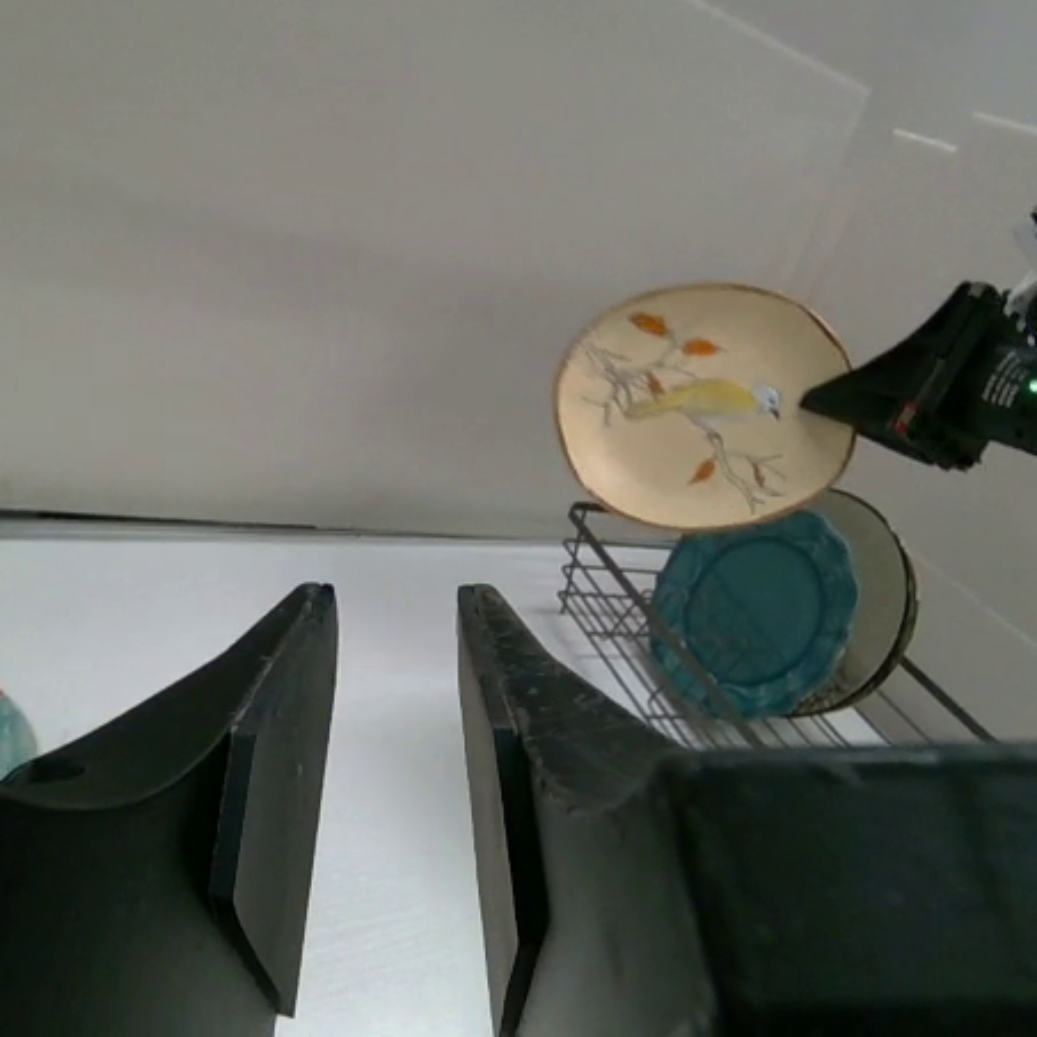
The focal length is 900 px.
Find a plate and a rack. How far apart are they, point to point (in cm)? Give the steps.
Plate: pixel (687, 431), depth ≈ 60.2 cm
Rack: pixel (891, 715), depth ≈ 91.4 cm
Offset in the image plane ≈ 40.3 cm
Depth offset = 91.4 - 60.2 = 31.2 cm
Straight-line distance = √(offset in the image plane² + depth offset²) = √(40.3² + 31.2²) = 51.0 cm
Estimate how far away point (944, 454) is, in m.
0.516
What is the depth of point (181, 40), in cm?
61.8
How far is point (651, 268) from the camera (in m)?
0.905
